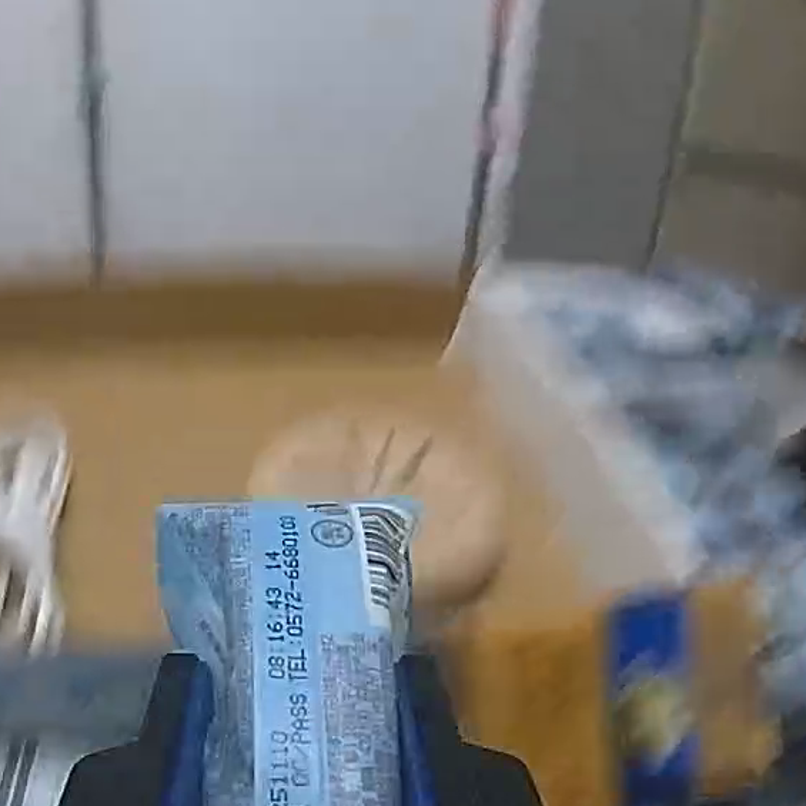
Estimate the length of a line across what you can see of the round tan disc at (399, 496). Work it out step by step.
True size: about 8.2 cm
Edges: (294, 426), (500, 563)
Apparent size = sqrt((500 - 294)^2 + (563 - 426)^2) = 247 px
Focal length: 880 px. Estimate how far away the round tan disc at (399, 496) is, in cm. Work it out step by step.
Distance = focal length * true size / apparent size = 880 * 8.2 / 247 = 29.2 cm
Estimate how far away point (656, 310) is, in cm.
47.8
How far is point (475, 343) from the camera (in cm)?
35.9
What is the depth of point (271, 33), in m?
1.256
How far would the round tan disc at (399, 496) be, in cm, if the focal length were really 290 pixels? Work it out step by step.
Distance = focal length * true size / apparent size = 290 * 8.2 / 247 = 9.6 cm
